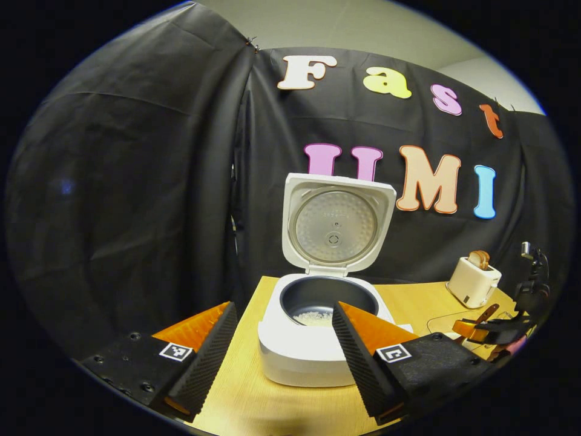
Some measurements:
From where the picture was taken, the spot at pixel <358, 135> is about 658 millimeters away.
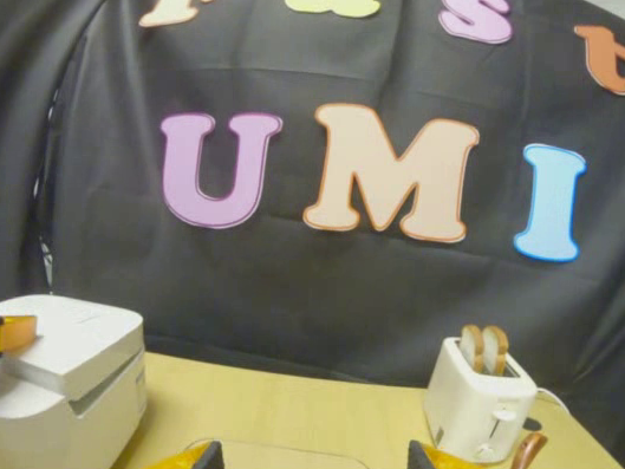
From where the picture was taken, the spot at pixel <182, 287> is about 838 millimeters away.
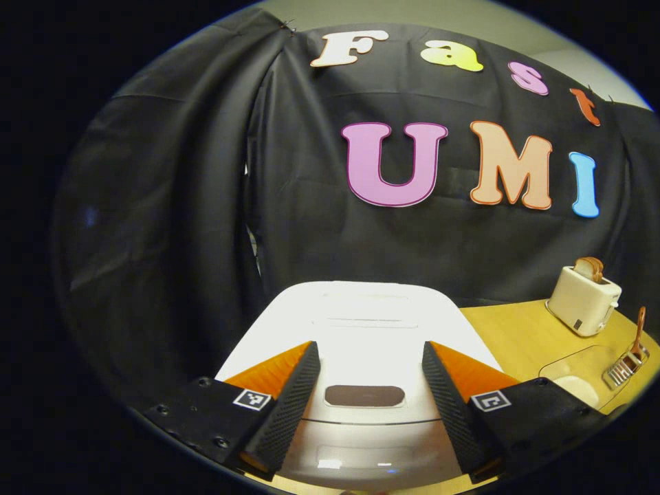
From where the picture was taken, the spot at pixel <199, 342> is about 436 millimeters away.
